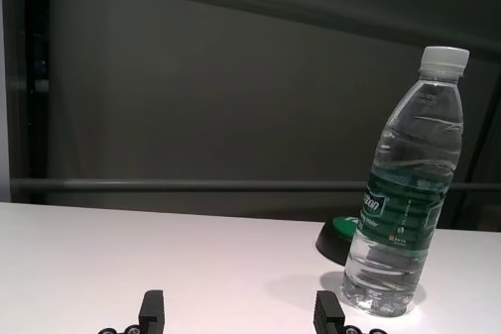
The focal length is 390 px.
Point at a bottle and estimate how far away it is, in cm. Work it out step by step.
Pixel: (407, 198)
Endpoints: (365, 310), (452, 49)
Size in pixels = sqrt((452 - 365)^2 + (310 - 49)^2) = 275 px
Actual size ≈ 20.9 cm
Distance = focal length * actual size / size in pixels = 390 * 20.9 / 275 = 29.6 cm
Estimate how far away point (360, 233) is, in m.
0.33
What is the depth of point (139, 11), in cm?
76.1
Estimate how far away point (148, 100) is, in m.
0.83
